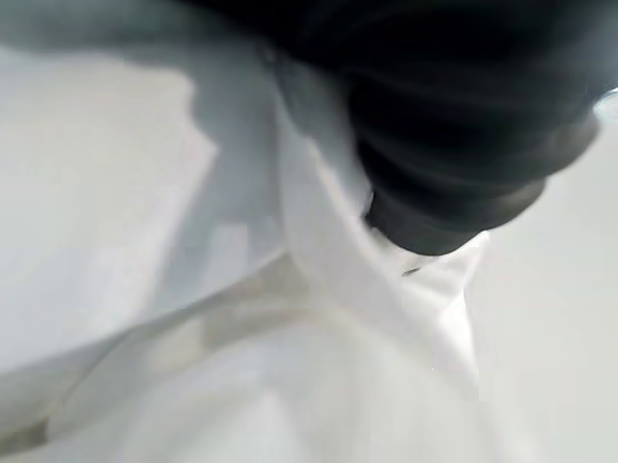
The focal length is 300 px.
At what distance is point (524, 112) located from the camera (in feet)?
0.196

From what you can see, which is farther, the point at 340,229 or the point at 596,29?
the point at 340,229

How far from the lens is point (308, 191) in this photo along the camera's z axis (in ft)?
0.290

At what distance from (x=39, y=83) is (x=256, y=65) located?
4.9cm

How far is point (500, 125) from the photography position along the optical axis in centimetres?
6.3

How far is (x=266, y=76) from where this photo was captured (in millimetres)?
83

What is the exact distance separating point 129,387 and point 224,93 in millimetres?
94

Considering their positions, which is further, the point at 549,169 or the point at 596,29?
the point at 549,169

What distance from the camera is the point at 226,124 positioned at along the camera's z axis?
0.272 feet

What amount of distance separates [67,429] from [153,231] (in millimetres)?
69

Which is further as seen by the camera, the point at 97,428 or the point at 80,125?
the point at 97,428

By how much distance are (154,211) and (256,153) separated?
32 mm

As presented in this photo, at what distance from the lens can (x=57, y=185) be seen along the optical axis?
7.1cm

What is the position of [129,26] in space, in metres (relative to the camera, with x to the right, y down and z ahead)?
(-0.043, -0.051, 0.070)

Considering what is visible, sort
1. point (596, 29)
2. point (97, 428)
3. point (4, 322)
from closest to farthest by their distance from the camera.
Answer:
point (596, 29) < point (4, 322) < point (97, 428)

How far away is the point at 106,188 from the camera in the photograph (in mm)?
76

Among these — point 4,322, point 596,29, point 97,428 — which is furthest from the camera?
point 97,428

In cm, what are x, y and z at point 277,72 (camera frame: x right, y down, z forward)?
(-1.0, -4.5, 7.8)

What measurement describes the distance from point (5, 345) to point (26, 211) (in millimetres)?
31

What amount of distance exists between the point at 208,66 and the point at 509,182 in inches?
3.21

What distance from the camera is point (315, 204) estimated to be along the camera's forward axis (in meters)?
0.090

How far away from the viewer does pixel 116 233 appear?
78mm

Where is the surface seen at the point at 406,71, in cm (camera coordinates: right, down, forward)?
(1.8, -3.5, 6.1)
